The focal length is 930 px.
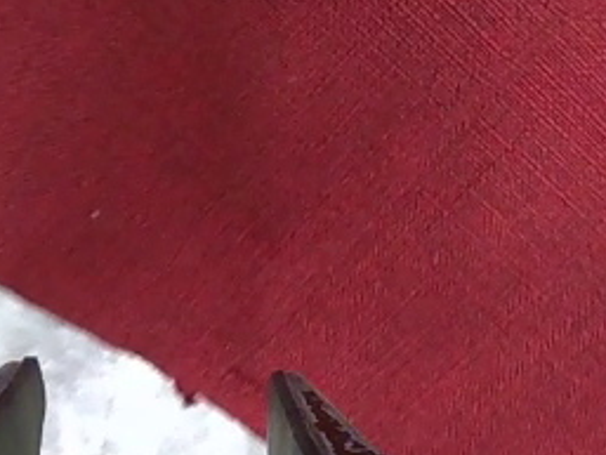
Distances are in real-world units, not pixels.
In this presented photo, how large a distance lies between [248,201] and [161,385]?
44mm

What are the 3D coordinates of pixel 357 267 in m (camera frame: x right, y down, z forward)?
(0.010, 0.008, 0.184)

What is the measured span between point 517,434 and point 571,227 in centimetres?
4.9

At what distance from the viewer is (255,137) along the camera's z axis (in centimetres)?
17.1

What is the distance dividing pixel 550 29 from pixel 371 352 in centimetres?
7.1

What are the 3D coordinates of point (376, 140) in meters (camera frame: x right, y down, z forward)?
(0.013, -0.016, 0.175)

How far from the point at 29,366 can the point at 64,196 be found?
39 millimetres

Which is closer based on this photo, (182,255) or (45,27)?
(45,27)

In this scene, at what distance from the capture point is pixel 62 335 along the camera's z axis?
18.1 cm

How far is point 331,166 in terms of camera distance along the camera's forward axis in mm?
175

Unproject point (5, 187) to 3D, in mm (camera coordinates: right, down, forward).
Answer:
(-55, -8, 167)

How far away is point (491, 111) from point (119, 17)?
0.070m

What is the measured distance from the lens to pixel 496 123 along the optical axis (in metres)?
0.177

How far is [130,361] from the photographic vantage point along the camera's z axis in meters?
0.186

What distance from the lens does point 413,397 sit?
19.8cm

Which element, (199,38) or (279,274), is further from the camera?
(279,274)

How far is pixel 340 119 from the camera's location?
17.2 cm

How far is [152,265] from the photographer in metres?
0.178

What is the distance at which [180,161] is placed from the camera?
17.0cm

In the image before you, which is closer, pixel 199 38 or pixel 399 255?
pixel 199 38

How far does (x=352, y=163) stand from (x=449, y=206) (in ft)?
0.070
